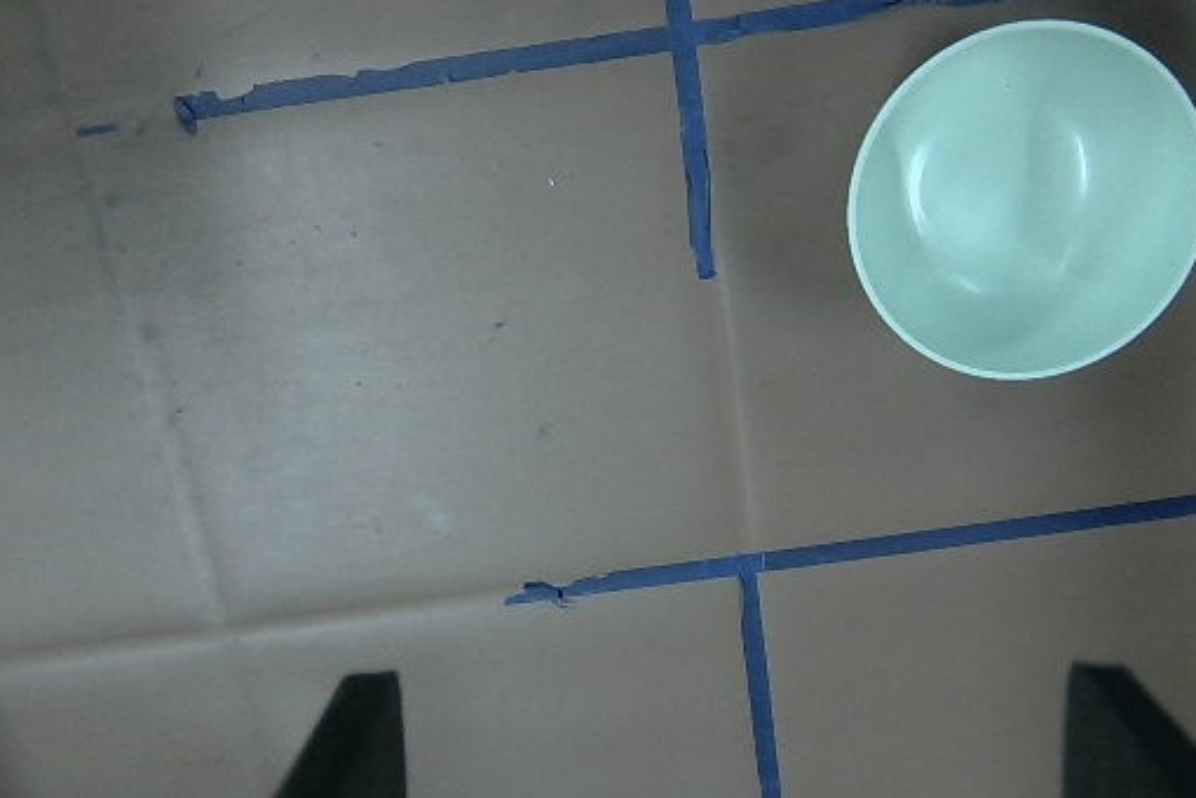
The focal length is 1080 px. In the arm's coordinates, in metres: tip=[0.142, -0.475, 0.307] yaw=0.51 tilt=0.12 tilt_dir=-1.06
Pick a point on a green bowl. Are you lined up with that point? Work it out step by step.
Green bowl: pixel (1030, 207)
Going straight down, the gripper lands at: (677, 284)
Gap right in the image ≈ 0.147 m
Gap up in the image ≈ 0.031 m
Image right, in the arm's axes = (cos(yaw), sin(yaw)) = (cos(0.51), sin(0.51)) = (0.873, 0.488)
Image up, in the arm's axes = (-sin(yaw), cos(yaw)) = (-0.488, 0.873)
Move = gap right × image right + gap up × image up = 0.147 × (0.873, 0.488) + 0.031 × (-0.488, 0.873) = (0.113, 0.099) m
New position = tip + move = (0.142, -0.475) + (0.113, 0.099) = (0.255, -0.376) m
Length of the move = √(0.113² + 0.099²) = 0.150 m
Lined up (within 0.02 m)? 0.150 ≥ 0.02, so no
